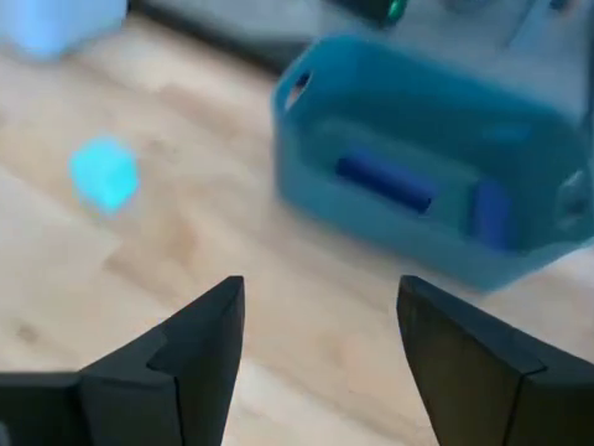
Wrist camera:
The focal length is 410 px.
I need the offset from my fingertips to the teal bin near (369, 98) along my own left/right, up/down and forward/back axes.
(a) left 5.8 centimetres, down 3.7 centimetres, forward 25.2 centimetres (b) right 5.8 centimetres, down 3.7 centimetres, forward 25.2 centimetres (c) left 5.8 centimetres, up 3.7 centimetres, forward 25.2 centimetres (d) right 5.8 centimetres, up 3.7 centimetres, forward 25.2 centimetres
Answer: d
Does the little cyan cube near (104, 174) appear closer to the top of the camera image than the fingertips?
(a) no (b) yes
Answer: b
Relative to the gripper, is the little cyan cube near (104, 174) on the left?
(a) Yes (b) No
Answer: a
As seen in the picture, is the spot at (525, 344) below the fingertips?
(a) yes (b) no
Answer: a
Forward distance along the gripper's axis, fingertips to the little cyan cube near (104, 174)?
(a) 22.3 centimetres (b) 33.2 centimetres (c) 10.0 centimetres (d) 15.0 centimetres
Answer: d
